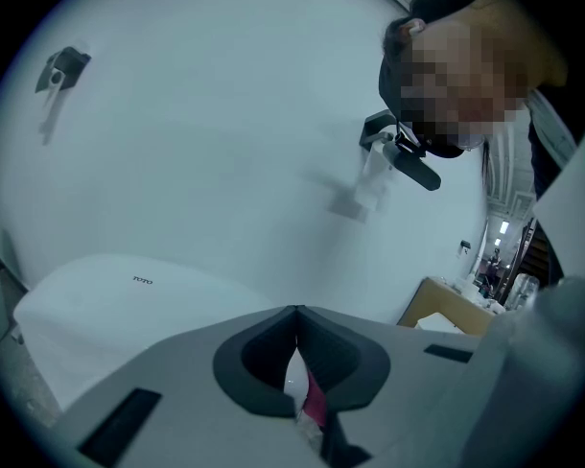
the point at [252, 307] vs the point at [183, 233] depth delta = 0.105 meters
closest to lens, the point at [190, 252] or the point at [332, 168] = the point at [190, 252]
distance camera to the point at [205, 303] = 0.348 meters
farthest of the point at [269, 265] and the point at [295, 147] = the point at [269, 265]
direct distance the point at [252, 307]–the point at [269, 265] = 0.147 meters
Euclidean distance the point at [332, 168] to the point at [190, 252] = 0.417 meters
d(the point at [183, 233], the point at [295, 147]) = 0.333 meters
